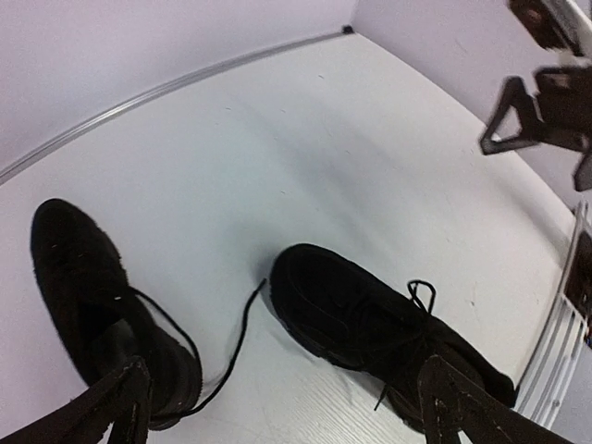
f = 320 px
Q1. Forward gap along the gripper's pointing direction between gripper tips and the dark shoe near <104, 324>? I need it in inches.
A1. Roughly 3.7 inches ahead of the tips.

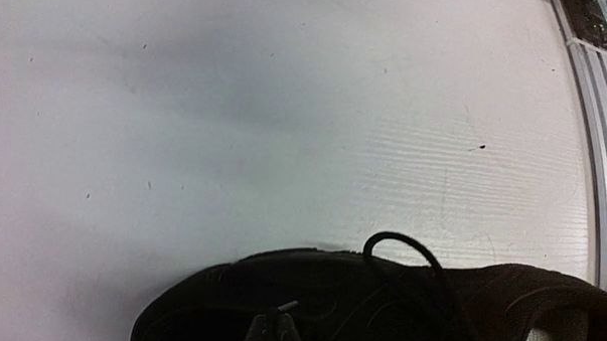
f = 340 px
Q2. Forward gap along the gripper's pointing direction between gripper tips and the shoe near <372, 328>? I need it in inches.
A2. Roughly 0.7 inches ahead of the tips.

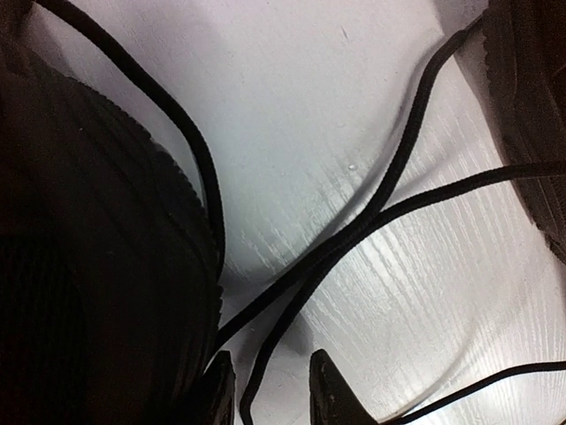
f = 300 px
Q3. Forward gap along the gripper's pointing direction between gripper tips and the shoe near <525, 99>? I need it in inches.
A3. Roughly 0.4 inches ahead of the tips.

